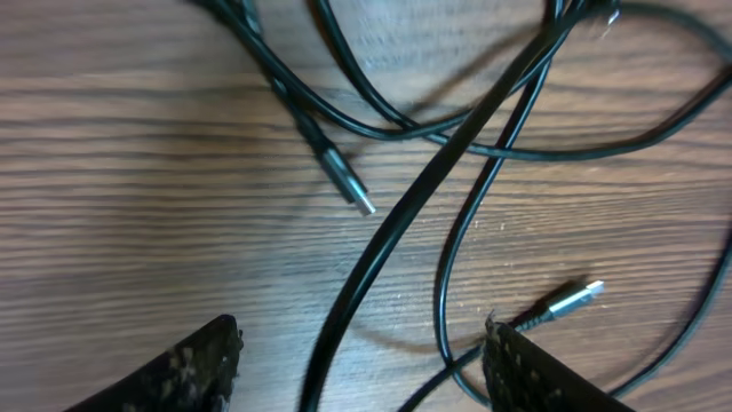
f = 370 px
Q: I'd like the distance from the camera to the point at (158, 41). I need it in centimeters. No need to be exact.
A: 13
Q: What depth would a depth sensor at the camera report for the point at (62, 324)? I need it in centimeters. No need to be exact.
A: 15
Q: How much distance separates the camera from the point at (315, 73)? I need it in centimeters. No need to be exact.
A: 14
